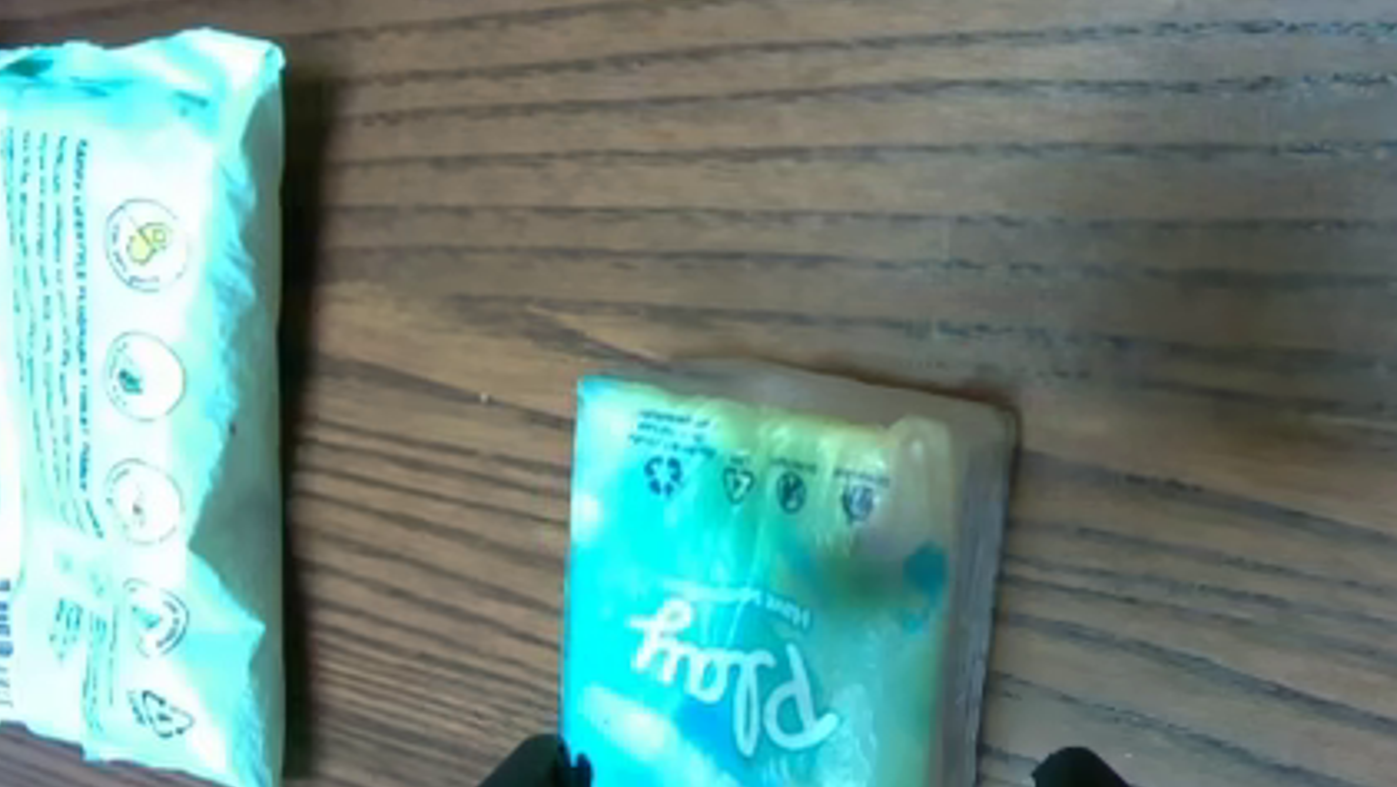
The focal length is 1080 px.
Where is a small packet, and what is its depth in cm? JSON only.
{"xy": [64, 164], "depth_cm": 15.3}
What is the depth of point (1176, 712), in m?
0.14
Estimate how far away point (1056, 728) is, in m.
0.14
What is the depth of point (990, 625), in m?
0.14
